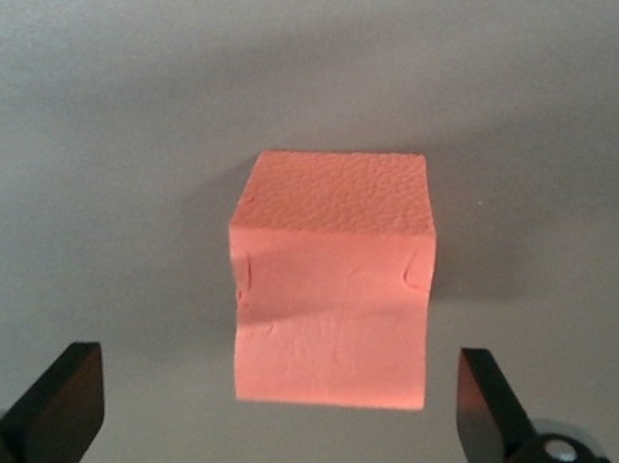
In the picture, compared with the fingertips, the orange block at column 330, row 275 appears higher.
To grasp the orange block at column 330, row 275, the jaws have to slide right.
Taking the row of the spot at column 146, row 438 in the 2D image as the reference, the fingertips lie above it.
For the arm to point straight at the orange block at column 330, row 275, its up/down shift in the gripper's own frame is 2.8 centimetres up.
